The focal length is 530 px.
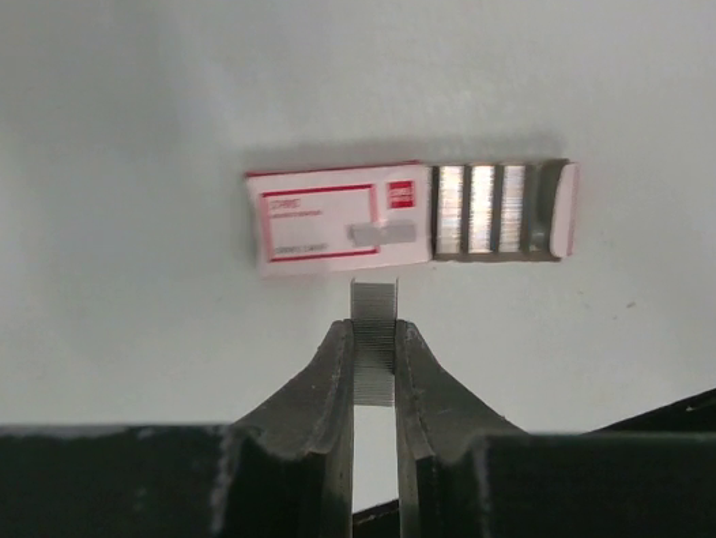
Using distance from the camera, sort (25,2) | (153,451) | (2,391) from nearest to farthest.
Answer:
(153,451)
(25,2)
(2,391)

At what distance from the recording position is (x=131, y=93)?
7.86 inches

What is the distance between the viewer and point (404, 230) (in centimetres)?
20.7

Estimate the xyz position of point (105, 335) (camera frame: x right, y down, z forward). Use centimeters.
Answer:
(-10.2, 2.7, 21.9)

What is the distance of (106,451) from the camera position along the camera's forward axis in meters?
0.034

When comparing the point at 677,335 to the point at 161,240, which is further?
the point at 677,335

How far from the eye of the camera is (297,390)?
0.097 metres

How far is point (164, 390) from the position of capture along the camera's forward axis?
0.225 metres

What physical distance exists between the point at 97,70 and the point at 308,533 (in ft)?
0.637

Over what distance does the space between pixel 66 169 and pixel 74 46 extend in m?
0.044

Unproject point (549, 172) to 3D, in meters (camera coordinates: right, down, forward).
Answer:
(0.078, -0.039, 0.214)

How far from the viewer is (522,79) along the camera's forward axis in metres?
0.208

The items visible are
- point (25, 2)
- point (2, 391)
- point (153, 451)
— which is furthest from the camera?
point (2, 391)

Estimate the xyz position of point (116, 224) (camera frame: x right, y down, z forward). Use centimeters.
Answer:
(-9.3, -1.7, 20.9)

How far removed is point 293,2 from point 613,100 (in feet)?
0.432

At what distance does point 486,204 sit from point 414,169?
34 millimetres

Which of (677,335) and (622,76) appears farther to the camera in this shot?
(677,335)

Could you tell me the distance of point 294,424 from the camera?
0.081 m

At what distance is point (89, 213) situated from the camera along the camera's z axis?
0.208m

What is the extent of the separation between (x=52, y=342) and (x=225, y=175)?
0.098 m

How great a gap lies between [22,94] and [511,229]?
0.191m

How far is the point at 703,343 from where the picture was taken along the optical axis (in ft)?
0.784
